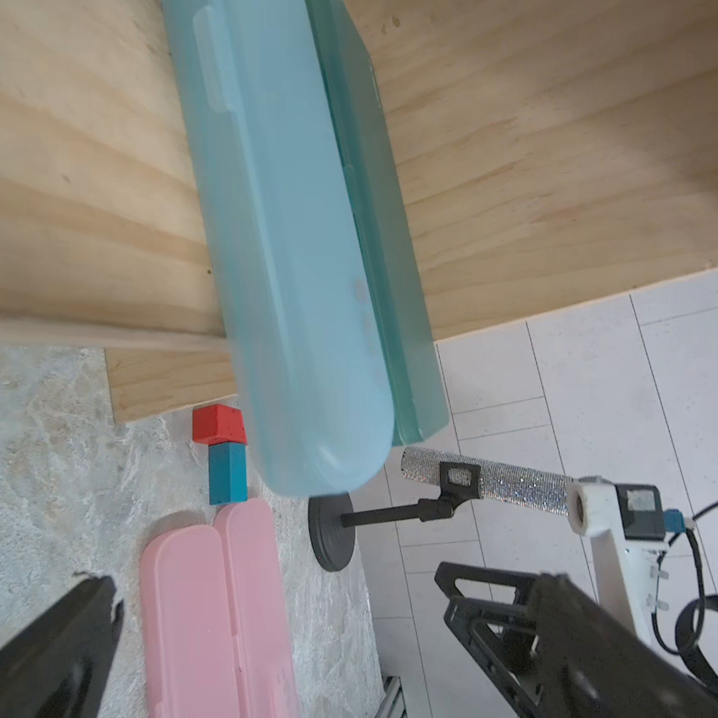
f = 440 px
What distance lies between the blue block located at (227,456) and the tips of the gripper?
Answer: About 32.7 centimetres.
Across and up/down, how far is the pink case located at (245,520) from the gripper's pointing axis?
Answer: Left: 7.8 centimetres; down: 25.0 centimetres.
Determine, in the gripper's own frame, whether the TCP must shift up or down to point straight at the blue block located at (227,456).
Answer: Down.
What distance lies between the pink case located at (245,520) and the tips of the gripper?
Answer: About 36.0 centimetres.
